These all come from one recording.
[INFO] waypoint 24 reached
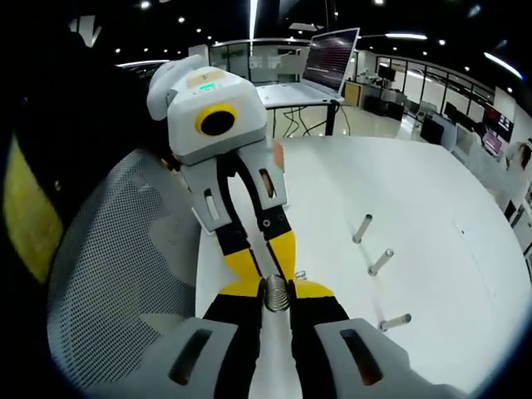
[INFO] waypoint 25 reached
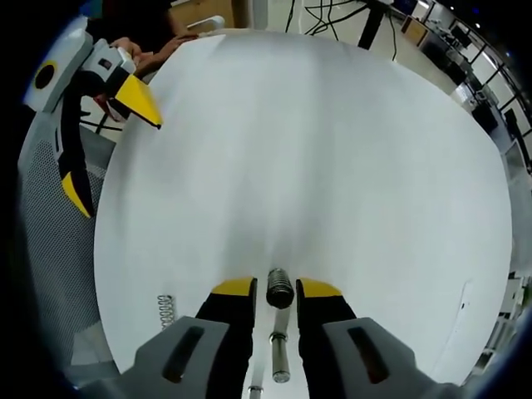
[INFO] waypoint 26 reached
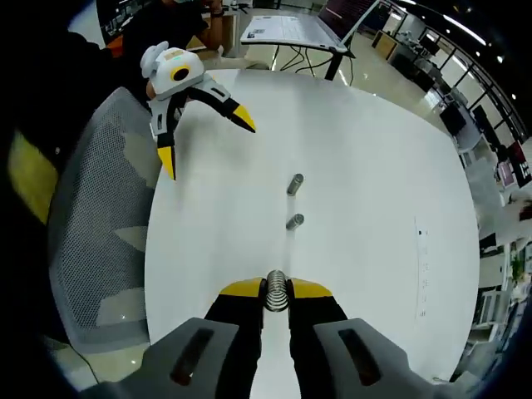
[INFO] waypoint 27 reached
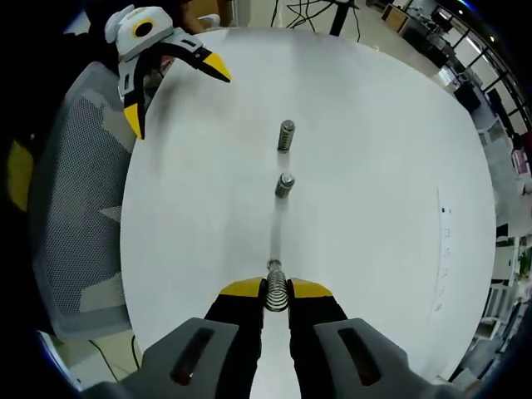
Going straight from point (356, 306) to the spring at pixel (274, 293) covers 0.173 m.
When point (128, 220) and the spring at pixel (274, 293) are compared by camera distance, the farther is point (128, 220).
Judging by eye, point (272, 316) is 0.192 m from the camera.
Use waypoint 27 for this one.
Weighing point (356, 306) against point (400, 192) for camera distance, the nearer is point (356, 306).
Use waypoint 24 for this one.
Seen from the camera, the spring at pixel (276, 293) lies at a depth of 0.107 m.
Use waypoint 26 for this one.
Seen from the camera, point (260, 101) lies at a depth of 0.374 m.
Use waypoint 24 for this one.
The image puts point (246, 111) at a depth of 0.102 m.
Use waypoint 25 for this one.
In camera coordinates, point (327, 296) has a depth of 0.081 m.
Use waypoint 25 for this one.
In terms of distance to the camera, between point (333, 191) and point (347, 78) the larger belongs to point (347, 78).
